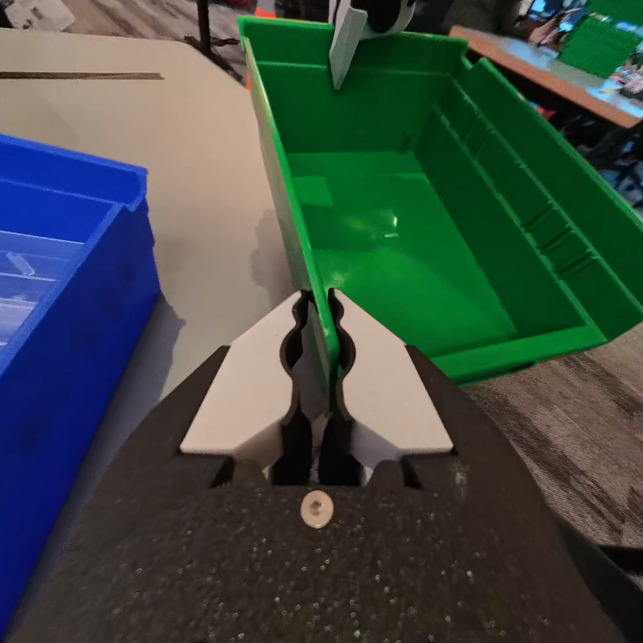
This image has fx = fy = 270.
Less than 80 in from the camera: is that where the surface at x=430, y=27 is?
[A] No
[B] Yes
[B]
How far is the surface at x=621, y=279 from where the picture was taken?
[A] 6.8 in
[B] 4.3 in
[A]
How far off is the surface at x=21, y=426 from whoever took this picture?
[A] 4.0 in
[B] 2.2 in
[A]
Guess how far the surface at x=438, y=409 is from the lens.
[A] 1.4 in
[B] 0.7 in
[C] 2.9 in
[C]
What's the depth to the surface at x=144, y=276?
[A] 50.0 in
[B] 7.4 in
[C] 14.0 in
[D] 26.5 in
[B]
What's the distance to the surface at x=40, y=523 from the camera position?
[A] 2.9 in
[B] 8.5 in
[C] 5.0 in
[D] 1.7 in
[C]
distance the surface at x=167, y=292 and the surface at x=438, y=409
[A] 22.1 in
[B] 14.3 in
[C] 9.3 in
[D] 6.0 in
[C]
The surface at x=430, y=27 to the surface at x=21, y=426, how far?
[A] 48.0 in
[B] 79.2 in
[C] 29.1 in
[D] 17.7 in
[B]
